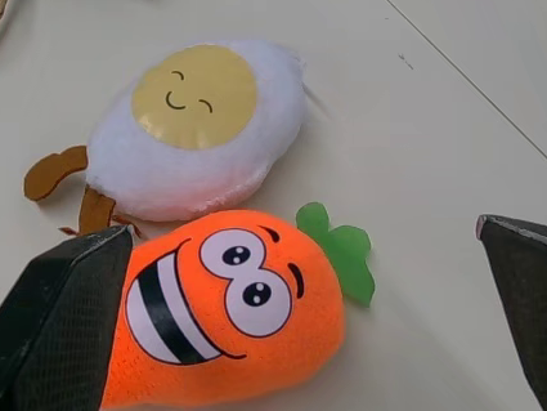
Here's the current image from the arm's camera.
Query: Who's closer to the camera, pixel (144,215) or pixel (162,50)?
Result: Pixel (144,215).
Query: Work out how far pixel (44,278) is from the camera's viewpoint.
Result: 7.1 cm.
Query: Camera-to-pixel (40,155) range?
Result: 21.0 cm.
